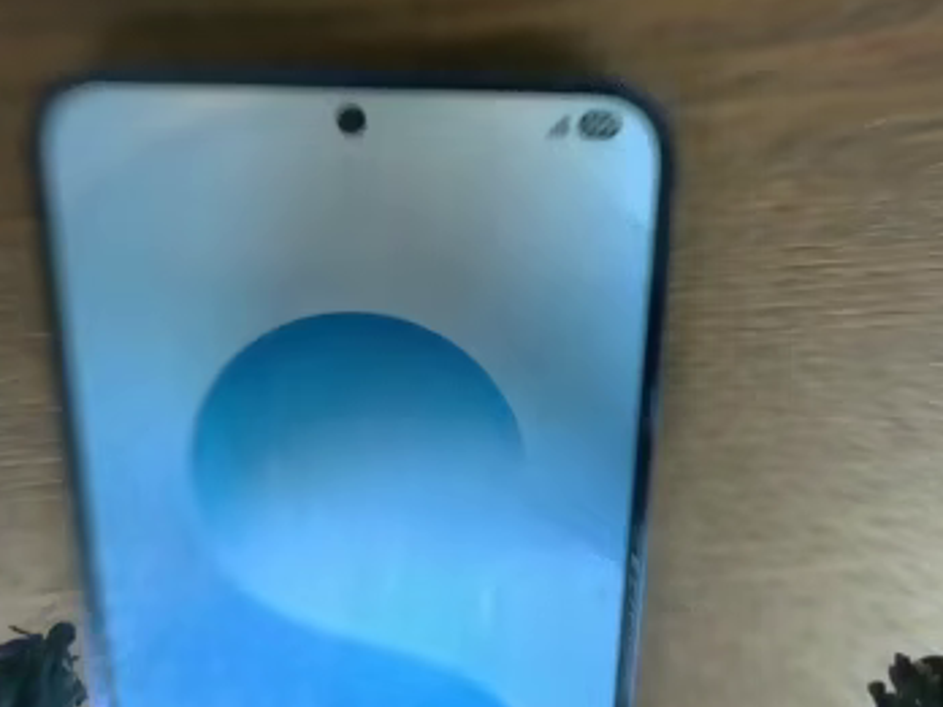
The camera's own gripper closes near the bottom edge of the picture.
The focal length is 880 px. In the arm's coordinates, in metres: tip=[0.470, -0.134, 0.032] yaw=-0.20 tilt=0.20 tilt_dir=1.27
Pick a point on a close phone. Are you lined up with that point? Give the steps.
Close phone: at (353, 250)
Going straight down, the gripper lands at: (486, 576)
Error right in the image ≈ -0.016 m
Error up in the image ≈ 0.046 m
Image right, in the arm's axes = (cos(yaw), sin(yaw)) = (cos(-0.20), sin(-0.20)) = (0.980, -0.199)
Image up, in the arm's axes = (-sin(yaw), cos(yaw)) = (0.199, 0.980)
Move = error right × image right + error up × image up = -0.016 × (0.980, -0.199) + 0.046 × (0.199, 0.980) = (-0.007, 0.048) m
New position = tip + move = (0.470, -0.134) + (-0.007, 0.048) = (0.463, -0.086) m
Distance to move = √((-0.007)² + 0.048²) = 0.049 m
Lined up (within 0.02 m)? 0.049 ≥ 0.02, so no
